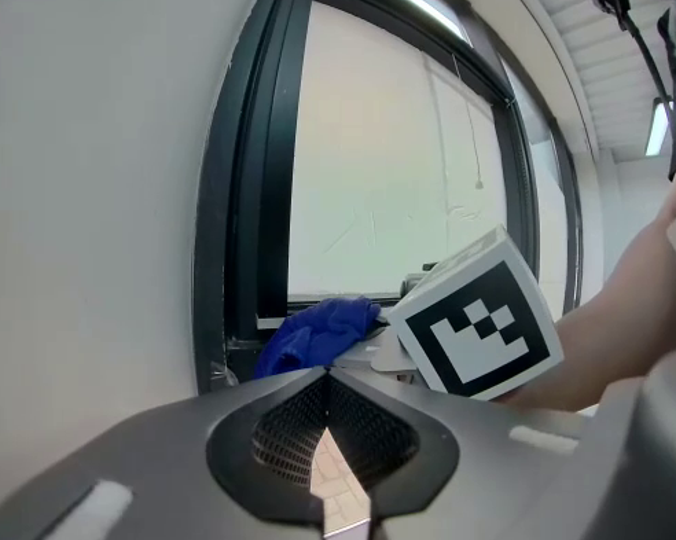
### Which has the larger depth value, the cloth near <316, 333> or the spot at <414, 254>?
spot at <414, 254>

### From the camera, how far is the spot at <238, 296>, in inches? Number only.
8.5

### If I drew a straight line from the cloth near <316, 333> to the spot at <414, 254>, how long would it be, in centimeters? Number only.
33.1

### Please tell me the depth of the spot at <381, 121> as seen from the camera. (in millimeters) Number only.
380

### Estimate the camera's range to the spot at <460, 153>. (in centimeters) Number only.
50.9

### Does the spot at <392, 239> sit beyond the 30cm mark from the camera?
yes

